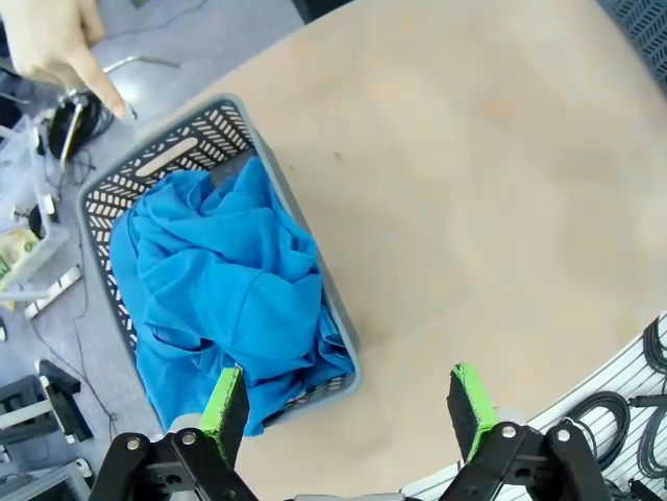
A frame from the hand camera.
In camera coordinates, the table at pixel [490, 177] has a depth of 420 mm.
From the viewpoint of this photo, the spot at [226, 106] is 348 mm away.
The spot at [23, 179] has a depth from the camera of 1362 mm.
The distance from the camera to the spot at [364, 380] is 436 mm.
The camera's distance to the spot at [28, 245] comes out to 1487 mm.
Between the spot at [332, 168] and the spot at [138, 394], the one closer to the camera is the spot at [332, 168].
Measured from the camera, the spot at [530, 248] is 411 mm away.
